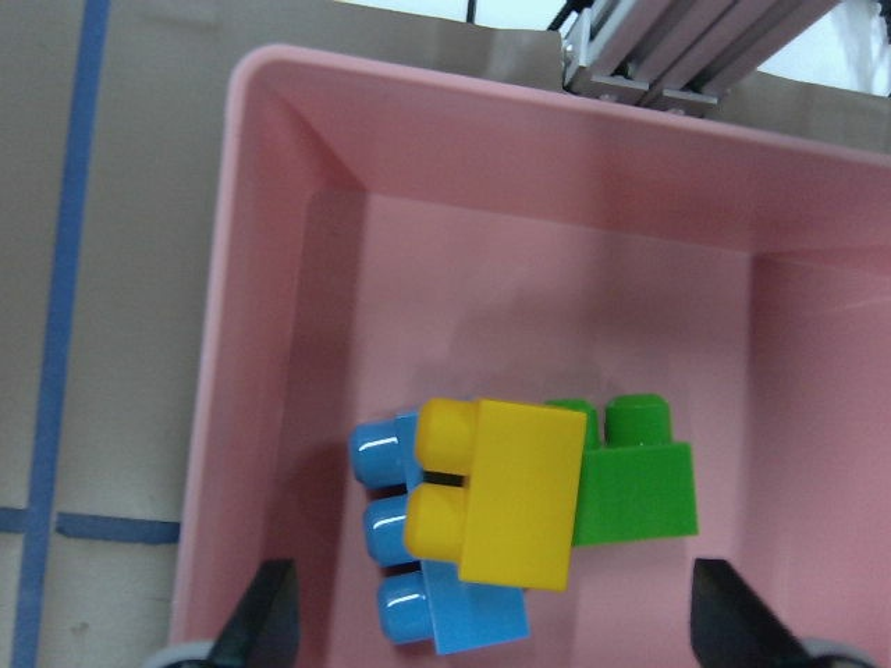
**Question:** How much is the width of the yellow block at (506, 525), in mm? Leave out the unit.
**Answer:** 60

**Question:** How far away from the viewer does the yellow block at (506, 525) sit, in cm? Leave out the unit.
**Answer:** 23.1

